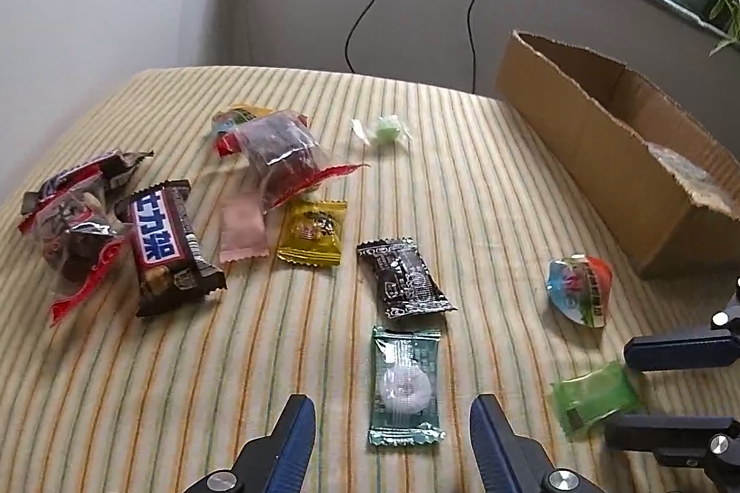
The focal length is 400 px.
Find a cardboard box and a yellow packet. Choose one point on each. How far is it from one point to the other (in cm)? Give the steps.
Cardboard box: at (591, 110), depth ≈ 22.3 cm
Yellow packet: at (311, 233), depth ≈ 17.5 cm
Offset across the image ≈ 19.5 cm
Depth offset = 22.3 − 17.5 = 4.8 cm
Total distance = √(offset across the image² + depth offset²) = √(19.5² + 4.8²) = 20.1 cm
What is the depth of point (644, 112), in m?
0.339
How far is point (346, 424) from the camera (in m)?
0.133
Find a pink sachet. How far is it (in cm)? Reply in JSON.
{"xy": [242, 239], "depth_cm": 17.0}
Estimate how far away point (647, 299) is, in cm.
20.4
